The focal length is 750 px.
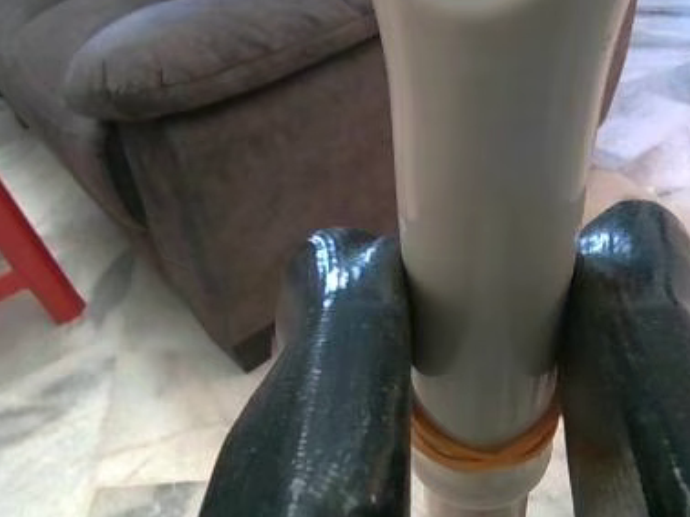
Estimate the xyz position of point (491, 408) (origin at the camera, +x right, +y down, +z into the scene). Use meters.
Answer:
(0.019, 0.019, 0.095)

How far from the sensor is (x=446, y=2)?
0.060 metres

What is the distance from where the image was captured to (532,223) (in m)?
0.074

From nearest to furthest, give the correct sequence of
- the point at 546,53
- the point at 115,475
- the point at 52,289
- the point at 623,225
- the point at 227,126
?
the point at 546,53 → the point at 623,225 → the point at 227,126 → the point at 115,475 → the point at 52,289

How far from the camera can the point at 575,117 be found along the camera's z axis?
0.067m

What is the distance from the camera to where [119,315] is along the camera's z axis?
1319 mm

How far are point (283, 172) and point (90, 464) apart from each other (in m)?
0.492

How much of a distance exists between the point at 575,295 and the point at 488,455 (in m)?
0.031

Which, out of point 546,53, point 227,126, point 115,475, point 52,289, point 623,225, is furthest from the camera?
point 52,289

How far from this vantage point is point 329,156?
0.966 metres

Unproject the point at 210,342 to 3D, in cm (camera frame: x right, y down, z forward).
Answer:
(-21.1, 13.1, 122.5)

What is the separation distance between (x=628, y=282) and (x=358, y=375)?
30mm

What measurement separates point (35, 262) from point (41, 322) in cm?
13.5

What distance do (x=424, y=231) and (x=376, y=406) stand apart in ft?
0.071

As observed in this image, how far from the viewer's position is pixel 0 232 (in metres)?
1.209

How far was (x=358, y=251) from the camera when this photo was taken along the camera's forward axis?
0.087 m

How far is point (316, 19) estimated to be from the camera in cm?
87.4

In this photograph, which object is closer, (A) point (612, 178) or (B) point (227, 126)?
(B) point (227, 126)

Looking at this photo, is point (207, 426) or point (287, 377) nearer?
point (287, 377)

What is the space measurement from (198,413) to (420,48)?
3.599 feet

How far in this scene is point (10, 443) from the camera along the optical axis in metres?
1.139

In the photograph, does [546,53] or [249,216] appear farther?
[249,216]

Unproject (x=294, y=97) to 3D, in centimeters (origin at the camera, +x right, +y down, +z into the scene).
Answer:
(-6.0, -19.3, 89.7)
